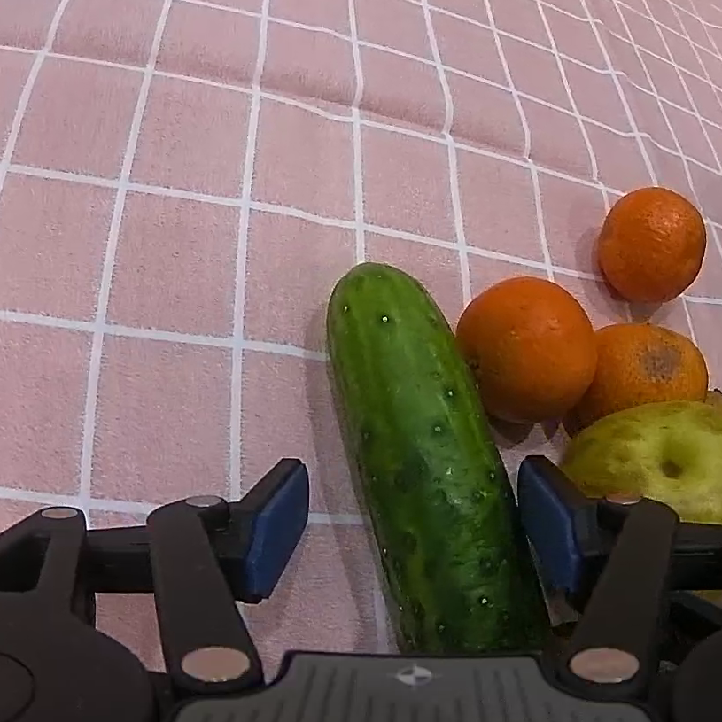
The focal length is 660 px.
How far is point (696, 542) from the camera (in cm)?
9.1
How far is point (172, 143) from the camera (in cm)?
19.5
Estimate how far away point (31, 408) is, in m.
0.146
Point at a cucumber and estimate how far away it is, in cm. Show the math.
Position in the image: (426, 465)
Opposite edges: (356, 482), (494, 444)
Size in pixels = sqrt((494 - 356)^2 + (482 - 444)^2) = 143 px
Real size ≈ 3.5 cm
Depth = focal length * real size / size in pixels = 660 * 3.5 / 143 = 16.2 cm
